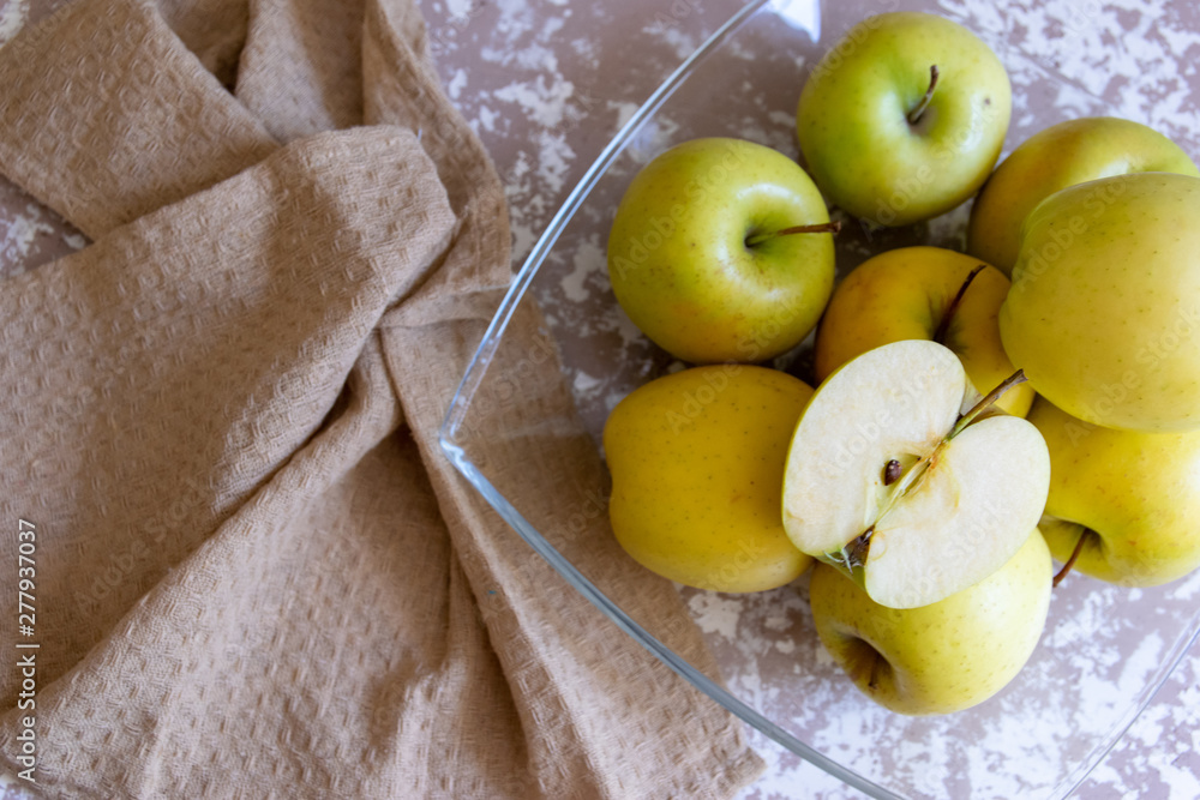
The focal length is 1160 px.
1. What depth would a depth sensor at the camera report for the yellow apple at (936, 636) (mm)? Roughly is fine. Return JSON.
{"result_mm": 342}
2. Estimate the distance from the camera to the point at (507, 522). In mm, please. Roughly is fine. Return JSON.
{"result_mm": 383}
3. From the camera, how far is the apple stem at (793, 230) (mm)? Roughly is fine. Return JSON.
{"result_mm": 357}
